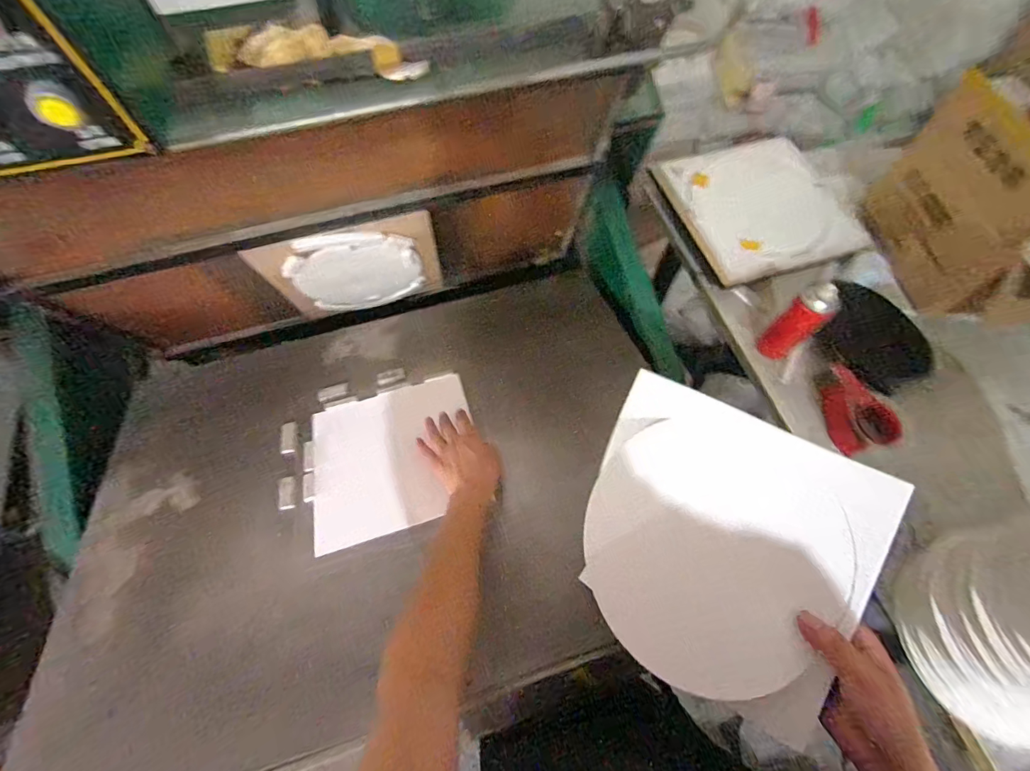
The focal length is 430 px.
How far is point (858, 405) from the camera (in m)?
0.775
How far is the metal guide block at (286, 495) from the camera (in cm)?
67.2
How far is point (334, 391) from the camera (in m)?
0.801
